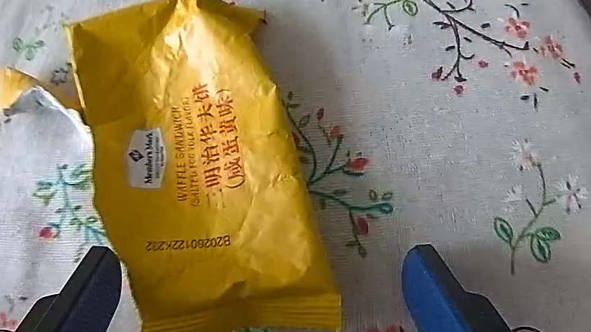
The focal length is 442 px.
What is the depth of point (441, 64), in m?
0.14
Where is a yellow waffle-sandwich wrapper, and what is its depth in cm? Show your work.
Pixel: (203, 163)
Edges: (94, 206), (297, 151)
Size in the image = sqrt((297 - 94)**2 + (206 - 151)**2) = 210 px
Real size ~ 6.3 cm
Depth = focal length * real size / size in the image = 442 * 6.3 / 210 = 13.3 cm
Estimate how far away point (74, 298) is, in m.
0.09
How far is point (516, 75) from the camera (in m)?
0.13
